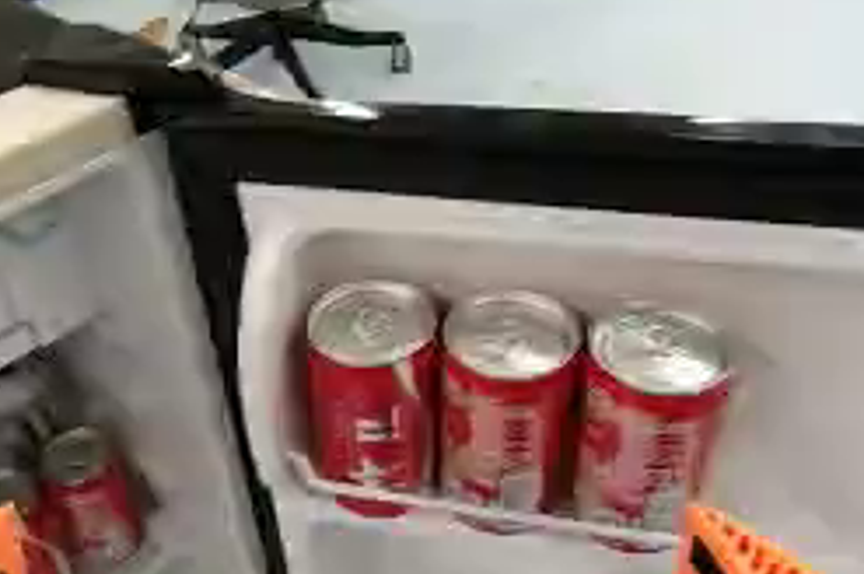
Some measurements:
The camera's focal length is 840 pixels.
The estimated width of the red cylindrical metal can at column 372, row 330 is 2.0 inches.
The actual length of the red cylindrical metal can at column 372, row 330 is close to 3.5 inches.
